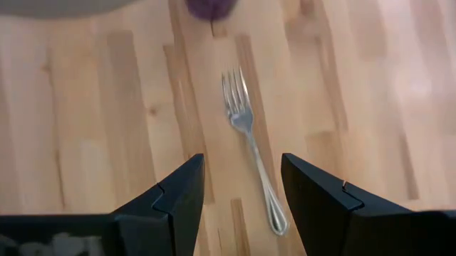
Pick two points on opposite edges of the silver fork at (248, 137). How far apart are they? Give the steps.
True span ≈ 19.3 cm
Opposite edges: (228, 72), (278, 235)
Span in pixels = √((278 − 228)² + (235 − 72)²) = 170 px
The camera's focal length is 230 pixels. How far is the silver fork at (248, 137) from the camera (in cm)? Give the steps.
Distance from the camera = focal length × true span / span in pixels = 230 × 19.3 / 170 = 26.1 cm
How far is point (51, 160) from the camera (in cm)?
23.7
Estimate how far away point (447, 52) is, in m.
0.300
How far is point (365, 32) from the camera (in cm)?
28.9
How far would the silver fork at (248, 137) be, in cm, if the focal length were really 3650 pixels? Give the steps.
Distance from the camera = focal length × true span / span in pixels = 3650 × 19.3 / 170 = 414.4 cm
